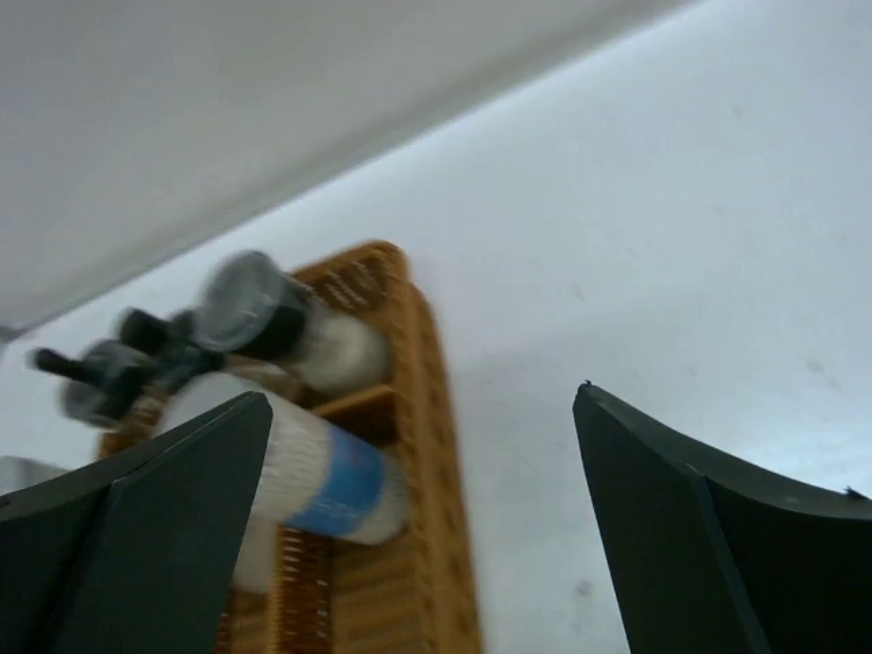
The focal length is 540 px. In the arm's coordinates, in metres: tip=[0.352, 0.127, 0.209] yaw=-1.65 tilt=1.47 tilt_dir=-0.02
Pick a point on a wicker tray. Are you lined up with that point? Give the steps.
Wicker tray: pixel (401, 596)
Where the gripper would land if lowered vertically: (594, 536)
Error right in the image ≈ -0.116 m
Error up in the image ≈ -0.023 m
Image right, in the arm's axes = (cos(yaw), sin(yaw)) = (cos(-1.65), sin(-1.65)) = (-0.079, -0.997)
Image up, in the arm's axes = (-sin(yaw), cos(yaw)) = (0.997, -0.079)
Move = error right × image right + error up × image up = -0.116 × (-0.079, -0.997) + (-0.023) × (0.997, -0.079) = (-0.014, 0.117) m
Target = tip + move = (0.352, 0.127) + (-0.014, 0.117) = (0.338, 0.244) m
Length of the move = √((-0.014)² + 0.117²) = 0.118 m
Lined up (within 0.02 m)? 0.118 ≥ 0.02, so no
